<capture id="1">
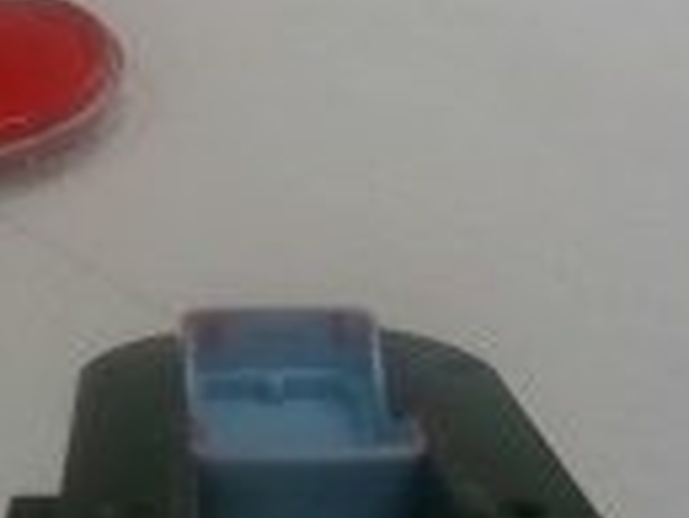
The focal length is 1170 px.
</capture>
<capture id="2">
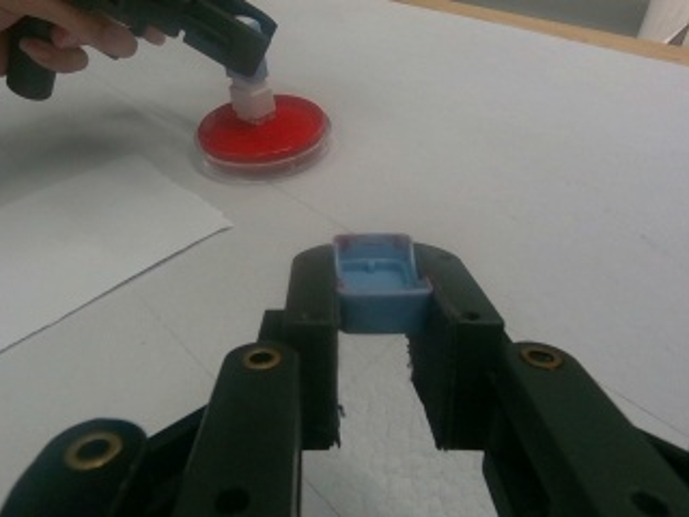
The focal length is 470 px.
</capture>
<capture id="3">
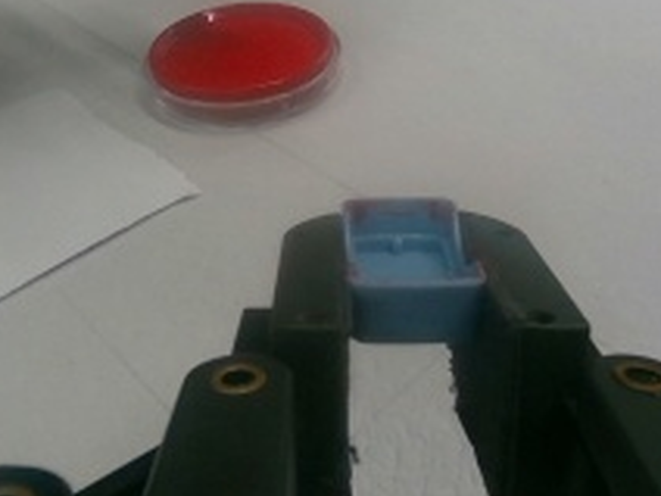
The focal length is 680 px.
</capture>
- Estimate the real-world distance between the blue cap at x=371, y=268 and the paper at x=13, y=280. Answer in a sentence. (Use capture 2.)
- The segment joining the blue cap at x=371, y=268 and the paper at x=13, y=280 has a length of 7.3 in.
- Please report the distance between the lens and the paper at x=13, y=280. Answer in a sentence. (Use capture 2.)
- The photo places the paper at x=13, y=280 at a depth of 8.1 in.
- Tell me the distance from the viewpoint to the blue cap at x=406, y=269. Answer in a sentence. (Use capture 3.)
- Seen from the camera, the blue cap at x=406, y=269 lies at a depth of 3.8 in.
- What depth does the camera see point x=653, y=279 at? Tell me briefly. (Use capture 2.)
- Point x=653, y=279 sits 7.7 in from the camera.
